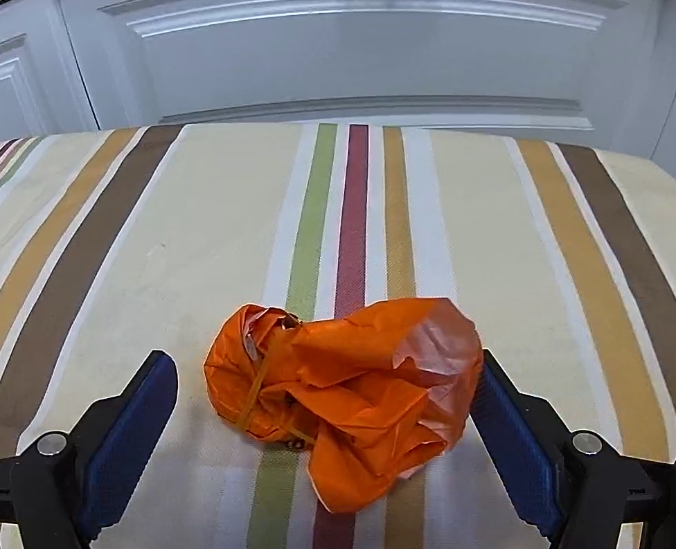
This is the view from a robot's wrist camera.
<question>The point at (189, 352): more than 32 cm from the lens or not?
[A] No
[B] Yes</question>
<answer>[A] No</answer>
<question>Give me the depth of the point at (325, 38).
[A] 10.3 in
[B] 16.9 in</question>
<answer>[B] 16.9 in</answer>
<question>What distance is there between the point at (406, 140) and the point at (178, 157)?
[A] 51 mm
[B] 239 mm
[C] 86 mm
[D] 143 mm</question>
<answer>[D] 143 mm</answer>
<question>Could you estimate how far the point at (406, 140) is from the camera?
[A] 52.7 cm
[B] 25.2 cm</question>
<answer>[B] 25.2 cm</answer>
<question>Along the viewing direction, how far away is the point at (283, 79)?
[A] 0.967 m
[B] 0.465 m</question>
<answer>[B] 0.465 m</answer>
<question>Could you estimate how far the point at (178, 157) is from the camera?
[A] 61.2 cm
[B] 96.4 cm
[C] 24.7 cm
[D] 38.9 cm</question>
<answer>[C] 24.7 cm</answer>
